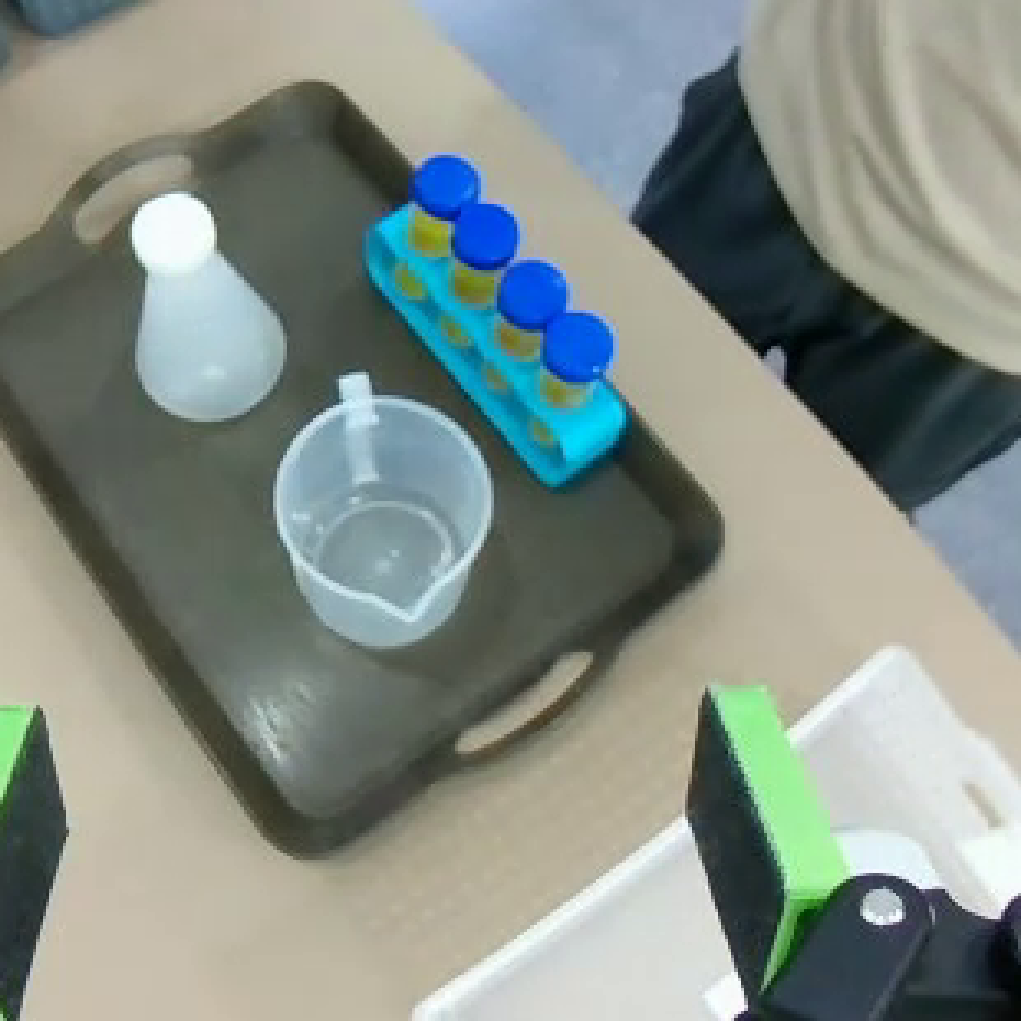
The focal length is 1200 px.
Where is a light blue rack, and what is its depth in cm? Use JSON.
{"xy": [558, 442], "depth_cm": 61.5}
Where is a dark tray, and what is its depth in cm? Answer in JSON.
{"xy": [331, 732], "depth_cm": 59.1}
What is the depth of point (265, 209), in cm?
72.6
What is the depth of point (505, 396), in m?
0.642
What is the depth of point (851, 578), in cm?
61.8
